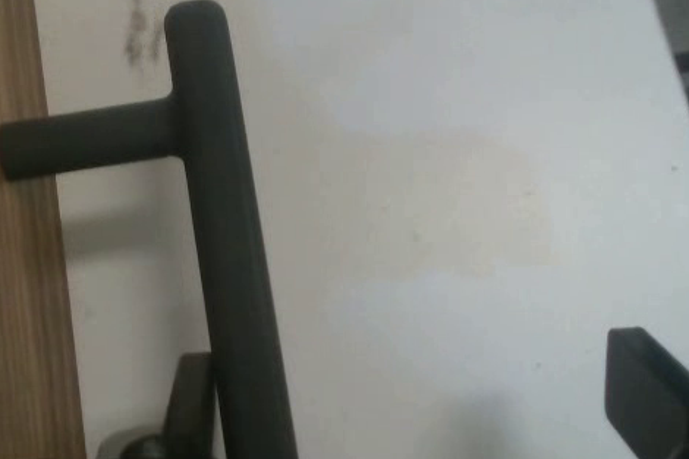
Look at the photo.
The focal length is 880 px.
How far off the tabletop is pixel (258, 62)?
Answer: It's 0 cm up.
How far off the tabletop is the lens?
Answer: The camera is at 26 cm.
